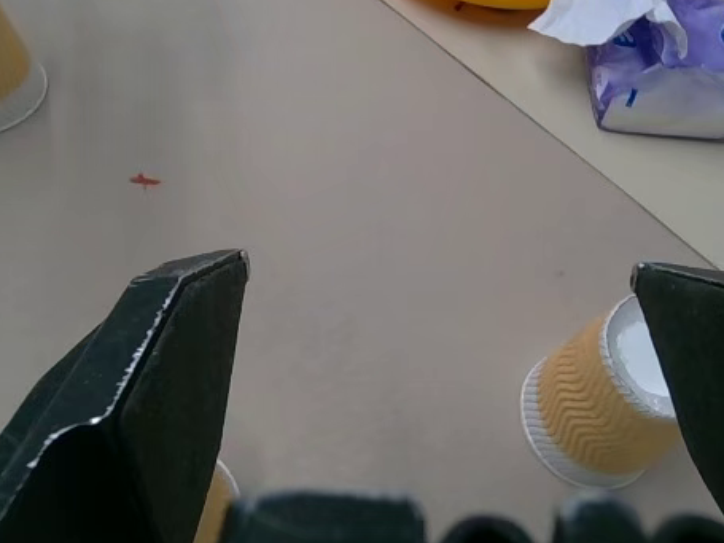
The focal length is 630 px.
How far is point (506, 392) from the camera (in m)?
0.32
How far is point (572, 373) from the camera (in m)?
0.26
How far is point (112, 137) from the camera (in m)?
0.37
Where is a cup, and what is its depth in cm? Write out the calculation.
Position in the image: (595, 406)
Endpoints: (563, 346), (650, 462)
Span in the image = √((650 − 563)² + (462 − 346)²) = 145 px
Actual span ≈ 5.9 cm
Depth = focal length × actual span / span in the image = 630 × 5.9 / 145 = 25.6 cm
